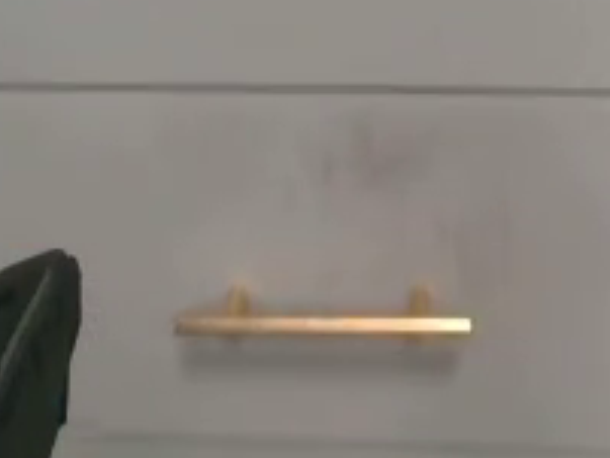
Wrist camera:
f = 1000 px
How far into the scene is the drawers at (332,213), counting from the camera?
Looks like 46.9 centimeters.
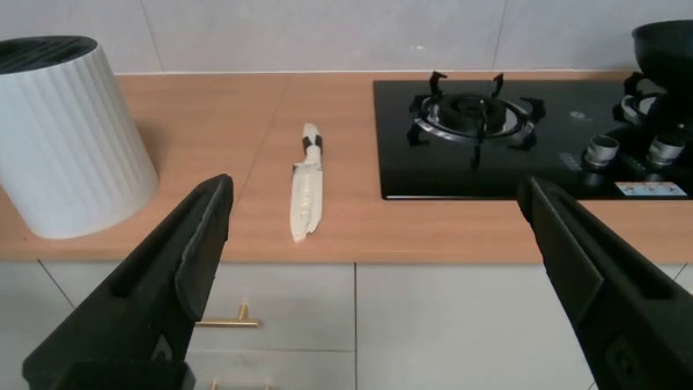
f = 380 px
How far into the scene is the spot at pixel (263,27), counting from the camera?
Looks like 79.2 centimeters.
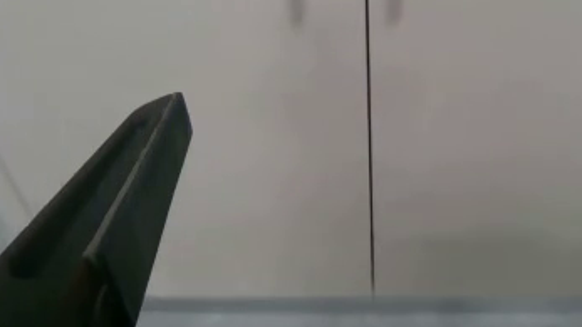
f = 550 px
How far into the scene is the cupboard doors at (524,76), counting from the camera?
Looks like 45.6 centimeters.
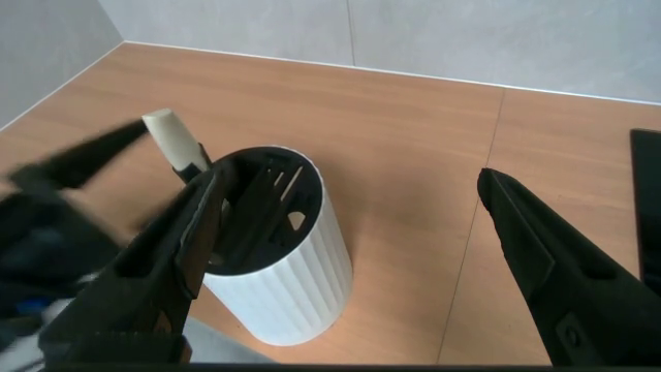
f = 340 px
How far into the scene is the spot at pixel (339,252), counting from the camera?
Looks like 37.7 centimeters.
